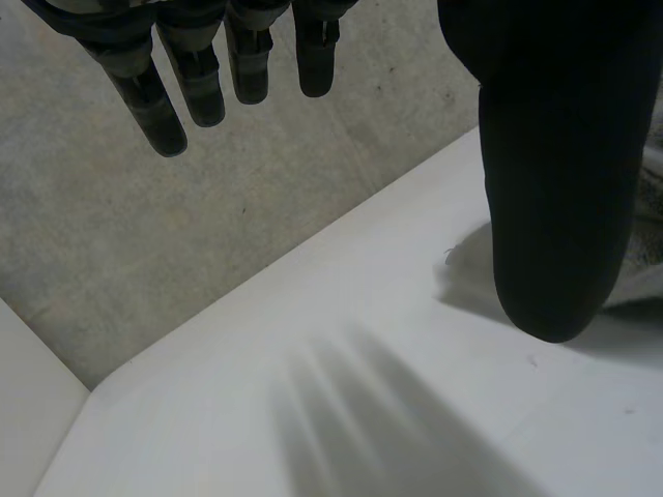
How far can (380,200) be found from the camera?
663 millimetres

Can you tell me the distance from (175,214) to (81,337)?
9.30 inches

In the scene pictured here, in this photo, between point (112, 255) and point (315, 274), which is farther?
point (112, 255)

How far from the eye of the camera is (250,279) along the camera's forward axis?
0.674 meters

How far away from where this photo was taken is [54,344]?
2.001 feet

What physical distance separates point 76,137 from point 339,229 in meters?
0.404

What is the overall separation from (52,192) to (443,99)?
651mm

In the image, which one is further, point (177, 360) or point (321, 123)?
point (321, 123)

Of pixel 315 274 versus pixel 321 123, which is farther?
pixel 321 123

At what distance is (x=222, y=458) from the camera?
27.8 cm

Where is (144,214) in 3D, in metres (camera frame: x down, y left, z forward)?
(-0.057, 0.287, 0.619)

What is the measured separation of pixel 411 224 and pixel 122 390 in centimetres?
42.7

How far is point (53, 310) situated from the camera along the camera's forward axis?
60.4cm

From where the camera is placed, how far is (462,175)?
1.798 feet

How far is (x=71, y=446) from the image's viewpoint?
0.455 m

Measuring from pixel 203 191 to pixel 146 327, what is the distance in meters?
0.236

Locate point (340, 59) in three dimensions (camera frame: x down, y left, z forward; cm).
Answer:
(-31.7, -1.3, 66.6)

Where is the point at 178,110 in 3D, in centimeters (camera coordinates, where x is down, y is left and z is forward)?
(-21.3, 23.0, 60.6)

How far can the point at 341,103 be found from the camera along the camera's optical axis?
0.679m

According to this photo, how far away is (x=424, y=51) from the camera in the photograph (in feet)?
2.319

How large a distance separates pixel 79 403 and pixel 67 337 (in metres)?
0.106
